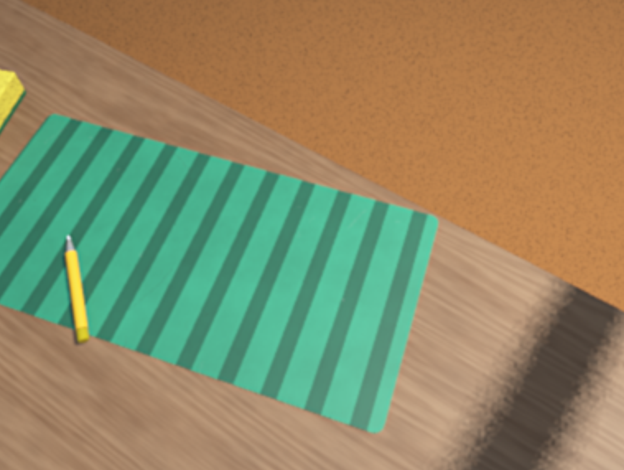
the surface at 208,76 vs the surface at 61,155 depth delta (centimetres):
131
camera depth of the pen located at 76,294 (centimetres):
58
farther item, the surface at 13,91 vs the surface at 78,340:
surface at 13,91
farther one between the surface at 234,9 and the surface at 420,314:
surface at 234,9
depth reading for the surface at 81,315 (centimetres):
57
